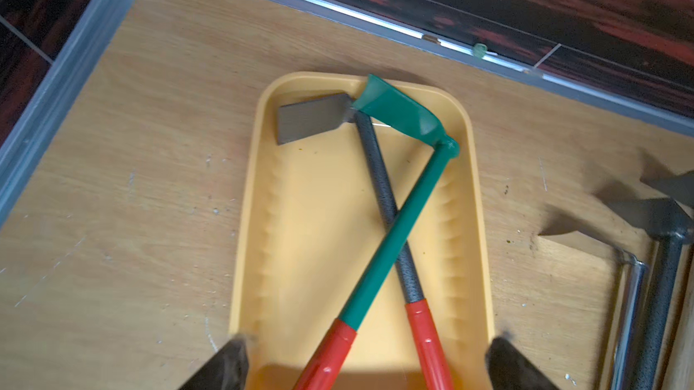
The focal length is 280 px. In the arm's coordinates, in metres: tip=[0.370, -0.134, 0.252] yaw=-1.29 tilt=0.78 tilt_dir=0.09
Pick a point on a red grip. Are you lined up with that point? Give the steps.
Red grip: pixel (429, 344)
Going straight down, the gripper lands at: (320, 304)
Gap right in the picture ~ 0.105 m
Gap up in the picture ~ -0.032 m
Picture right, in the arm's axes = (cos(yaw), sin(yaw)) = (cos(-1.29), sin(-1.29)) = (0.277, -0.961)
Picture up, in the arm's axes = (-sin(yaw), cos(yaw)) = (0.961, 0.277)
Move = gap right * picture right + gap up * picture up = 0.105 * (0.277, -0.961) + (-0.032) * (0.961, 0.277) = (-0.002, -0.110) m
Target = tip + move = (0.370, -0.134) + (-0.002, -0.110) = (0.368, -0.244) m
Distance to move = sqrt((-0.002)**2 + (-0.110)**2) = 0.110 m
Lined up (within 0.02 m)? 0.110 >= 0.02, so no
